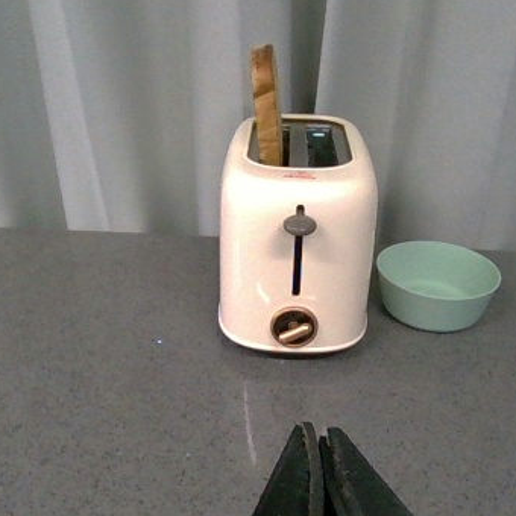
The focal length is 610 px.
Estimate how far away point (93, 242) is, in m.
0.77
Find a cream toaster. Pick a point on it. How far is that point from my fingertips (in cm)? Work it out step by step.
Where the fingertips would meet: at (312, 446), depth ≈ 10.2 cm
Cream toaster: at (298, 220), depth ≈ 44.9 cm
Forward = object depth - fingertip depth = 44.9 - 10.2 = 34.7 cm
Right of the fingertips ≈ 2.0 cm
Down from the fingertips ≈ -9.4 cm
Distance = √(forward² + right² + down²) = √(34.7² + 2.0² + (-9.4)²) = 36.0 cm
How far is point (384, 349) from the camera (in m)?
0.56
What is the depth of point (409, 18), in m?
0.63
